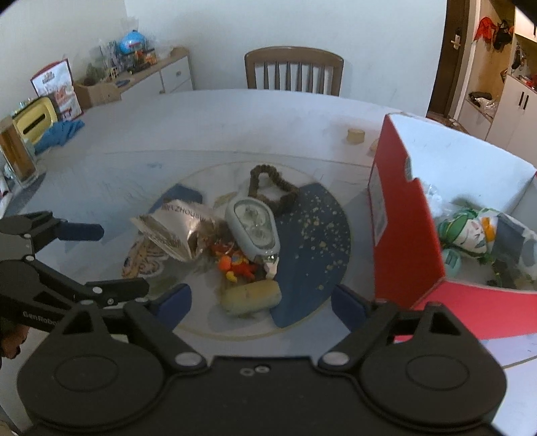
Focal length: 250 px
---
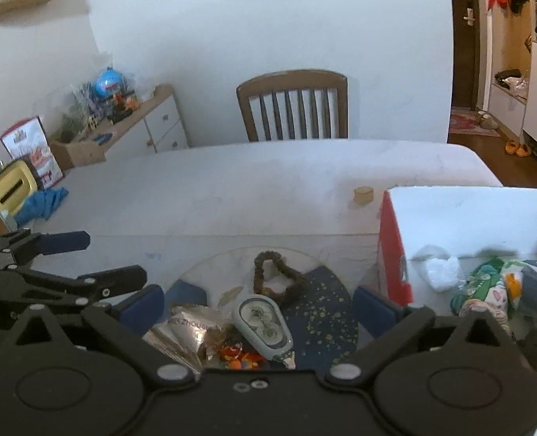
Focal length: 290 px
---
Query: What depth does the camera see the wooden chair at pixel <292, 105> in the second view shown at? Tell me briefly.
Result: Close to 48 inches.
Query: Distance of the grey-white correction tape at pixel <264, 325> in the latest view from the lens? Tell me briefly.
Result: Roughly 11 inches from the viewpoint.
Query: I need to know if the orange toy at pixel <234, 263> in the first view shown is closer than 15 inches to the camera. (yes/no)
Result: Yes.
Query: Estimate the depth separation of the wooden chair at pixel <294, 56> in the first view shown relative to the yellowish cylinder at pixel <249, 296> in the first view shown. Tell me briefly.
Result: Just about 29 inches.
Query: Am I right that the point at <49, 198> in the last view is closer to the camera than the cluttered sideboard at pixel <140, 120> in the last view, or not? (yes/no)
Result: Yes.
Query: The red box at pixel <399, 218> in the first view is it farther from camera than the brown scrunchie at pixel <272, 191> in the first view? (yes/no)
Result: No.
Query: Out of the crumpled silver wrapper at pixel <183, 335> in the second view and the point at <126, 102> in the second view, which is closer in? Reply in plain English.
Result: Should be the crumpled silver wrapper at pixel <183, 335> in the second view.
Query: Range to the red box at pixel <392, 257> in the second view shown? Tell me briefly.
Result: Close to 10 inches.
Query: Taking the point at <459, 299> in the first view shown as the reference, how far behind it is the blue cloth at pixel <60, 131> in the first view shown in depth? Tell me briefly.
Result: 15 inches.
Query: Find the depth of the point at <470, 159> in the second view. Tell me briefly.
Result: Close to 19 inches.
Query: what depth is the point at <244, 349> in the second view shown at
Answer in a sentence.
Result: The depth is 11 inches.
